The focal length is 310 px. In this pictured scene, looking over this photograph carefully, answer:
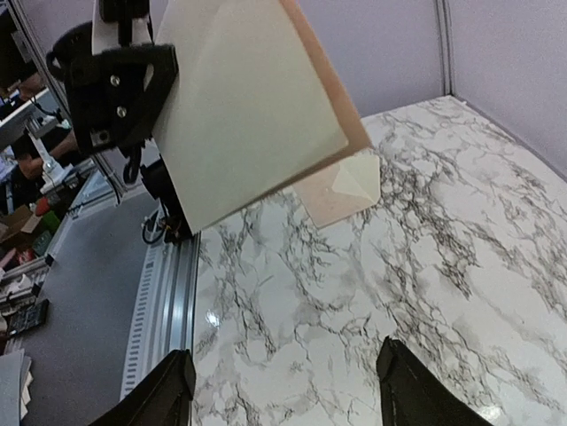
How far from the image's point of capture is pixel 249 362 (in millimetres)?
365

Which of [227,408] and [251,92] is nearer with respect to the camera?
[251,92]

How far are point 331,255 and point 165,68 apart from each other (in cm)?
38.2

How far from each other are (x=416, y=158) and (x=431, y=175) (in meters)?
0.06

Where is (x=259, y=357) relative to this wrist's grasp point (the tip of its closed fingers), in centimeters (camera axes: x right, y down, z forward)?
(-2.3, 13.7, 27.3)

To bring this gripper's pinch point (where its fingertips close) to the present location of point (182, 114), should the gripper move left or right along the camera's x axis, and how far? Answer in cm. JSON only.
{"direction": "left", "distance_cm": 4.7}

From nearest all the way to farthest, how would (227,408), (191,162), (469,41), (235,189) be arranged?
(235,189) < (191,162) < (227,408) < (469,41)

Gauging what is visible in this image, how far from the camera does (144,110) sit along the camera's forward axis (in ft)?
0.50

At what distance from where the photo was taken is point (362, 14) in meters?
0.63

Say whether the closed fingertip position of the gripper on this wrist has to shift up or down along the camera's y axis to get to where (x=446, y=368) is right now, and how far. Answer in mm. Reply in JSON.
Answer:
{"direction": "down", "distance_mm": 127}

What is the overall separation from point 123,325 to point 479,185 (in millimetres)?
680

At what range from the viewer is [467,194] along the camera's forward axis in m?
0.46

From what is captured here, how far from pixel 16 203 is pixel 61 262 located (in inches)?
112.24

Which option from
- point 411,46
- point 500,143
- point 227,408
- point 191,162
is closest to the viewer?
point 191,162

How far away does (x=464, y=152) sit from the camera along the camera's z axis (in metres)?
0.54

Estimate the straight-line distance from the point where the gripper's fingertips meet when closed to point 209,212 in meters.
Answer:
0.08

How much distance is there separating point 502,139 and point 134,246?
85.0 cm

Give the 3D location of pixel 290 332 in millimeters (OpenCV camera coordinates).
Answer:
(18, 160, 383)

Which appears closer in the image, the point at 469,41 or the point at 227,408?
the point at 227,408

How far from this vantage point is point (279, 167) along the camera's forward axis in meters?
0.10

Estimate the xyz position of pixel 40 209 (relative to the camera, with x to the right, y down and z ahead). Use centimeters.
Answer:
(-195.0, -1.1, 201.1)

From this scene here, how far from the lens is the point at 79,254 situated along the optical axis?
68.7 cm

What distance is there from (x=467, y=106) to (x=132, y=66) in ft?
2.62

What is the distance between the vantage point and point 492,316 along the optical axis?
0.986 feet

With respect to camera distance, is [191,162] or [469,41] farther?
[469,41]

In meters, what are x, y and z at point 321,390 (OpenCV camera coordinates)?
(0.052, 0.208, 0.312)

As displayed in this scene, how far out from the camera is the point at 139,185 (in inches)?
33.26
